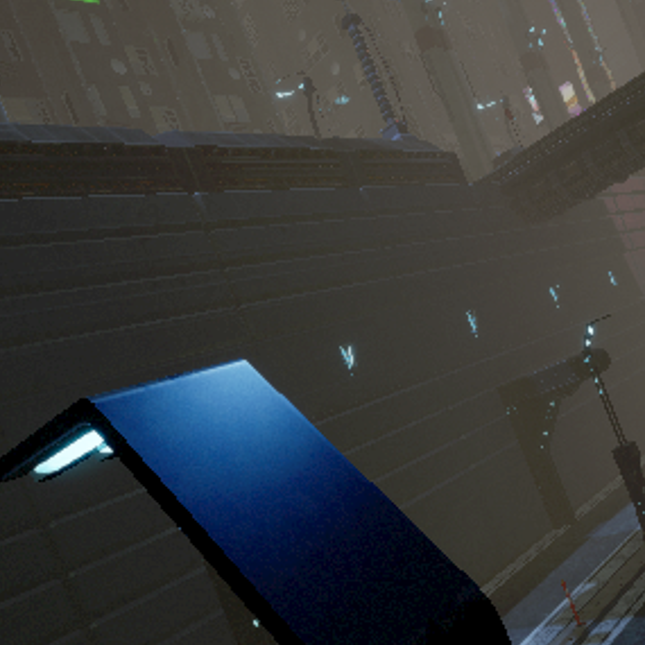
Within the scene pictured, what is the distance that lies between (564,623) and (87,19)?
2846 centimetres

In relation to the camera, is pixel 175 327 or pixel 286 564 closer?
pixel 286 564

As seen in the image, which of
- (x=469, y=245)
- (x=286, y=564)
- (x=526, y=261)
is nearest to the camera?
(x=286, y=564)

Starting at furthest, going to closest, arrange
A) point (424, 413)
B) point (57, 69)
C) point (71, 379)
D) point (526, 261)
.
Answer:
1. point (57, 69)
2. point (526, 261)
3. point (424, 413)
4. point (71, 379)

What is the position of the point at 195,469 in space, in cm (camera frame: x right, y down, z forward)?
(-21, 25, 120)

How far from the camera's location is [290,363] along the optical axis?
17862 mm

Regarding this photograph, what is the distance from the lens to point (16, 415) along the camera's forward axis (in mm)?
13232

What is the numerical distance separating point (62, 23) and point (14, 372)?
21433 millimetres

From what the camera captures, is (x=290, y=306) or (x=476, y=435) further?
(x=476, y=435)

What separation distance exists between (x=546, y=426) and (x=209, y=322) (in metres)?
11.4

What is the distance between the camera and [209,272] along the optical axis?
17.1 meters

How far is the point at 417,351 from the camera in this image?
69.6 ft

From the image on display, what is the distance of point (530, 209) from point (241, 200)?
42.3ft

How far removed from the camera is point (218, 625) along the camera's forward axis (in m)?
13.7

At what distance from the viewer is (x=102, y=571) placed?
1276cm

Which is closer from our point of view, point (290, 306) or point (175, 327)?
point (175, 327)

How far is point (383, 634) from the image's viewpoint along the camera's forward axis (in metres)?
1.03

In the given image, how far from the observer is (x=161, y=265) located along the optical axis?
16.3 metres

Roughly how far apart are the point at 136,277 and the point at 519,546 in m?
13.5

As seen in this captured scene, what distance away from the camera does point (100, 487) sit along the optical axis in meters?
13.6

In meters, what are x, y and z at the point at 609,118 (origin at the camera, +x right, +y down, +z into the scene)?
(9.48, -6.45, 24.37)

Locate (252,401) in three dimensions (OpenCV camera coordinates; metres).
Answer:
(-0.13, 0.16, 1.40)

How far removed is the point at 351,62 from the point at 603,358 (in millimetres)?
28799
